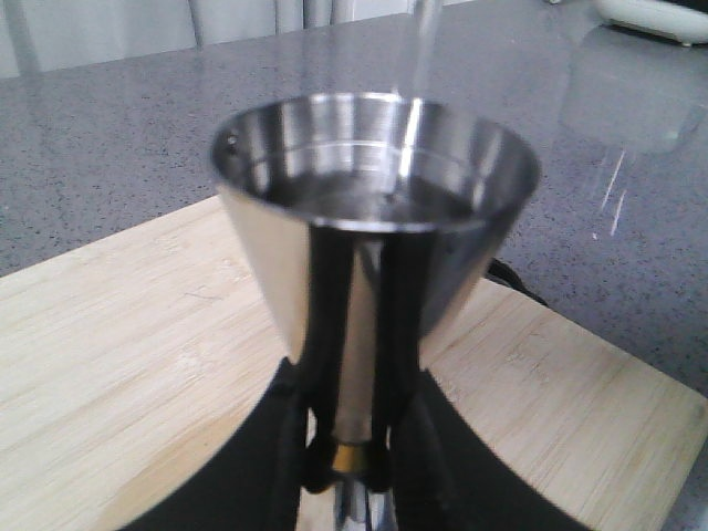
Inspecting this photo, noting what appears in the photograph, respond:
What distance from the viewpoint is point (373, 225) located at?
2.52 inches

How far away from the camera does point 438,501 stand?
6.7 centimetres

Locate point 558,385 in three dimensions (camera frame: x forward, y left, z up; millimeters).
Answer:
(238, -88, -62)

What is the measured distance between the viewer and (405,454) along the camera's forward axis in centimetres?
8.0

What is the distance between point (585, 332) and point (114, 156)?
0.341 metres

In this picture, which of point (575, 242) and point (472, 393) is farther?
point (575, 242)

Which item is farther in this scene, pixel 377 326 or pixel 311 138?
pixel 311 138

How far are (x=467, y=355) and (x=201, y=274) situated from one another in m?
0.138

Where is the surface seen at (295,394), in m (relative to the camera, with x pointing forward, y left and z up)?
(0.093, 0.010, -0.026)

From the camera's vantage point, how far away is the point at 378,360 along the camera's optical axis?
0.080m

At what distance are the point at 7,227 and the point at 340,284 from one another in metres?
0.330

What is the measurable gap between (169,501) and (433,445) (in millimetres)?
37

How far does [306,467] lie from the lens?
7.5 cm

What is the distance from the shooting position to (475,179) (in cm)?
9.2

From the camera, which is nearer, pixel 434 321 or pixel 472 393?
pixel 434 321

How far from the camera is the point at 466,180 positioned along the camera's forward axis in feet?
0.306

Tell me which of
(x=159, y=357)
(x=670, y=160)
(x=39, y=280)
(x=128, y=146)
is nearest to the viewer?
(x=159, y=357)

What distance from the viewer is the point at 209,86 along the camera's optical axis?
0.536m

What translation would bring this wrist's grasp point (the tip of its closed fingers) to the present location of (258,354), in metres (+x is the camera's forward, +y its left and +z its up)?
(0.123, 0.042, -0.016)

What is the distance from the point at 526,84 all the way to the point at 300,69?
0.252 metres

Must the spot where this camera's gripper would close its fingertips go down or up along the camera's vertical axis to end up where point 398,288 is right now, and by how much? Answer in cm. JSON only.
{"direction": "up", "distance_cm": 2.7}

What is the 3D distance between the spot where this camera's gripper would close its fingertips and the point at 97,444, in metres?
0.131

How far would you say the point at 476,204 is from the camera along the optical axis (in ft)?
0.305

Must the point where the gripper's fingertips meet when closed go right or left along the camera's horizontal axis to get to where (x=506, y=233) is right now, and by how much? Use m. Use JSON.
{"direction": "right", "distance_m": 0.024}

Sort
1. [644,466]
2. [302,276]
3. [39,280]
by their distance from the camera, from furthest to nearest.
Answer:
[39,280]
[644,466]
[302,276]

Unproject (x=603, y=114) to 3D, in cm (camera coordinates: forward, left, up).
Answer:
(55.5, -25.1, 13.0)

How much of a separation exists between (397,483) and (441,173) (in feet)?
0.167
